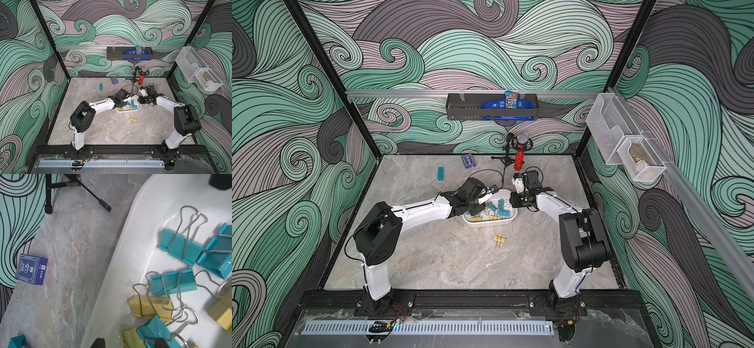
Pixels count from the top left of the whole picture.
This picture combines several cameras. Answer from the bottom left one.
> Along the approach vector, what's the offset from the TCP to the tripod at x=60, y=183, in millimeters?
249
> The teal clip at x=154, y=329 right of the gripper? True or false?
true
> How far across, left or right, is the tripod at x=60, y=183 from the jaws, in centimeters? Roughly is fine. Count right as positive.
-14
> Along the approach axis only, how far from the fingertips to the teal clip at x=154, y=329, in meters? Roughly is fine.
0.04
